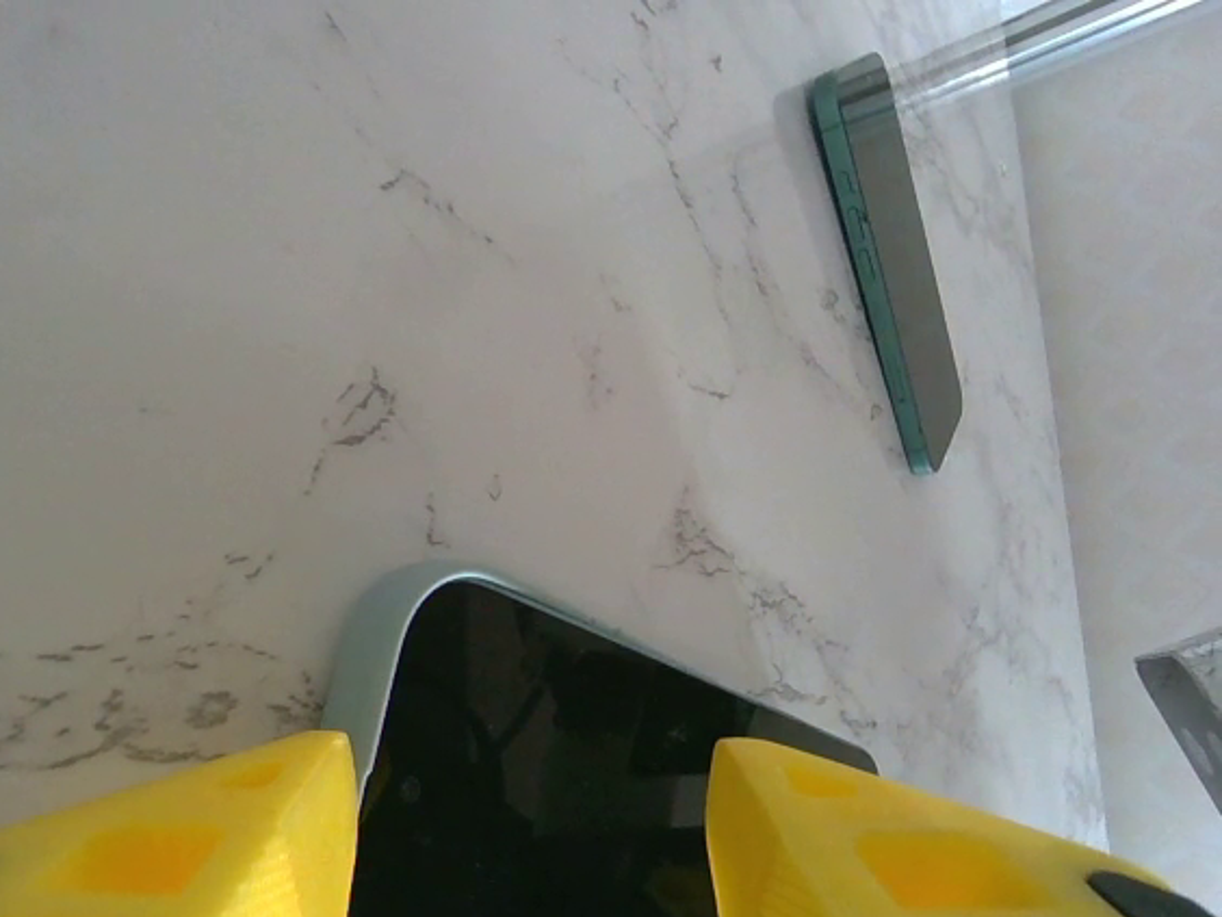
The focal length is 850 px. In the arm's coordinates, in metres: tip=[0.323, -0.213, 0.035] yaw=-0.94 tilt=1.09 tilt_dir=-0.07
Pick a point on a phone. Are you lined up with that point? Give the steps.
Phone: at (854, 113)
Spot straight below the gripper: (420, 772)
Error right in the image: about 0.177 m
Error up in the image: about 0.202 m
Image right, in the arm's axes = (cos(yaw), sin(yaw)) = (cos(-0.94), sin(-0.94)) = (0.590, -0.808)
Image up, in the arm's axes = (-sin(yaw), cos(yaw)) = (0.808, 0.590)
Move = error right * image right + error up * image up = 0.177 * (0.590, -0.808) + 0.202 * (0.808, 0.590) = (0.268, -0.024) m
Target = tip + move = (0.323, -0.213) + (0.268, -0.024) = (0.591, -0.237) m
Distance to move = sqrt(0.268^2 + (-0.024)^2) = 0.269 m
Lined up (within 0.02 m)? 0.269 >= 0.02, so no
